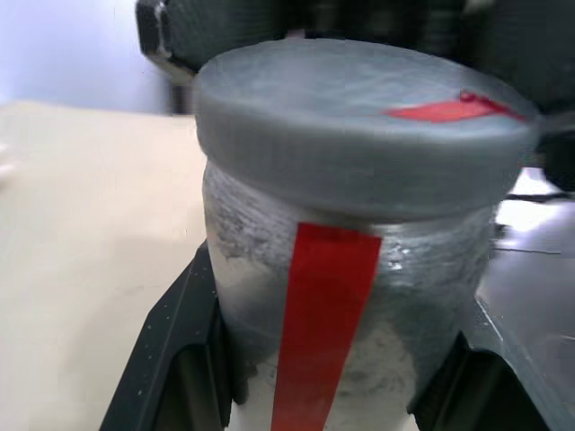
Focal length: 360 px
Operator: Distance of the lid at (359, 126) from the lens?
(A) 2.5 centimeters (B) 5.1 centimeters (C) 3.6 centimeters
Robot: B
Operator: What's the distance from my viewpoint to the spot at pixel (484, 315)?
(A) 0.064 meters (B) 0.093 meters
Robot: A
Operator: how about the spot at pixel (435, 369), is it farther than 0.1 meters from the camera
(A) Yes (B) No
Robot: B
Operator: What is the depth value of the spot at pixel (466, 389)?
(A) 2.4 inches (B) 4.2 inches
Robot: A
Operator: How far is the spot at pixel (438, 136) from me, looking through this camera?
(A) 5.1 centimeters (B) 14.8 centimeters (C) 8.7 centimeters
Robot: A
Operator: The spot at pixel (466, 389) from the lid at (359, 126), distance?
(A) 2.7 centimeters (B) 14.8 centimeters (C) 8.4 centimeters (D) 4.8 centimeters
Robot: D
